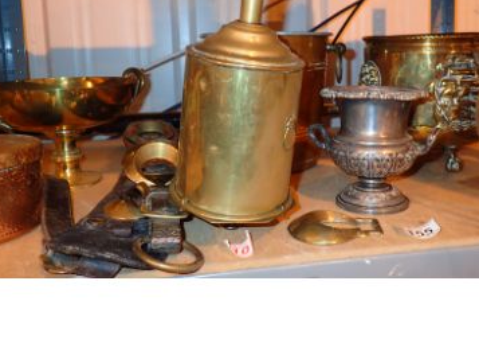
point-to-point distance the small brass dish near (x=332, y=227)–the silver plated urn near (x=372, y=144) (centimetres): 14.0
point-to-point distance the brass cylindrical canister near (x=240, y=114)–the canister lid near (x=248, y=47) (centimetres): 8.2
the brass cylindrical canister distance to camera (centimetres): 69.6
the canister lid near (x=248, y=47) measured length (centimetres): 14.1
